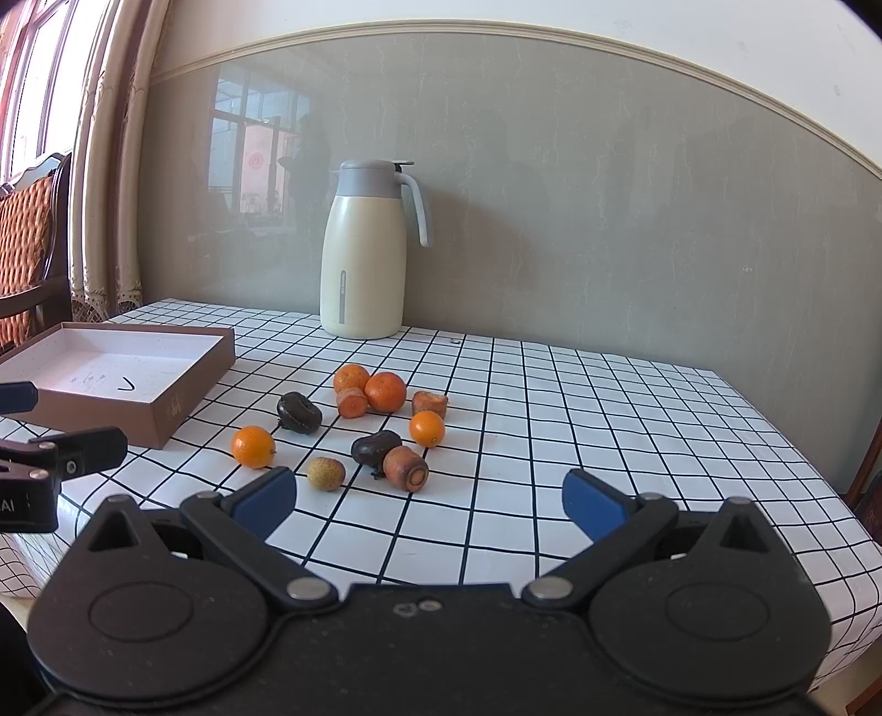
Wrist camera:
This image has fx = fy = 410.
Prompt: Could a parallel gripper set to 0.08 metres close around the dark fruit at pixel column 298, row 413?
Response: Yes.

Prompt: Depth estimate for the shallow brown box at pixel column 136, row 379, please. Answer in a sentence.
Response: Looking through the camera, the shallow brown box at pixel column 136, row 379 is about 0.412 metres away.

Prompt: Which is further off, the orange at pixel column 252, row 446 or the dark fruit at pixel column 298, row 413? Answer in a sentence.
Response: As for the orange at pixel column 252, row 446 and the dark fruit at pixel column 298, row 413, the farther away is the dark fruit.

